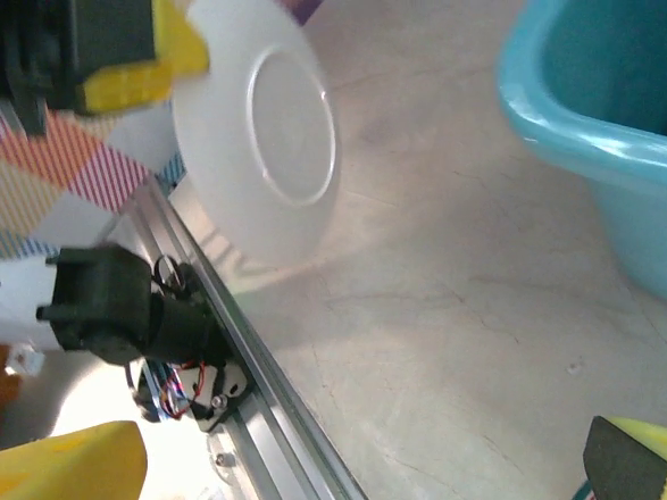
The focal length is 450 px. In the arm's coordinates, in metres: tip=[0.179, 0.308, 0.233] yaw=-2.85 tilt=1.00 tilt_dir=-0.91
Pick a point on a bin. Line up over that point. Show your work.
Bin: pixel (602, 76)
Where the gripper would land: (545, 471)
Gap right in the picture: about 0.073 m
Gap up in the picture: about 0.148 m
Picture right, in the arm's axes = (cos(yaw), sin(yaw)) = (cos(-2.85), sin(-2.85)) = (-0.958, -0.287)
Picture up, in the arm's axes = (-sin(yaw), cos(yaw)) = (0.287, -0.958)
Move = gap right * picture right + gap up * picture up = 0.073 * (-0.958, -0.287) + 0.148 * (0.287, -0.958) = (-0.027, -0.163) m
Goal = tip + move = (0.179, 0.308) + (-0.027, -0.163) = (0.152, 0.145) m
Distance to move = sqrt((-0.027)^2 + (-0.163)^2) = 0.165 m
Lined up to begin with (within 0.02 m)? 0.165 >= 0.02, so no
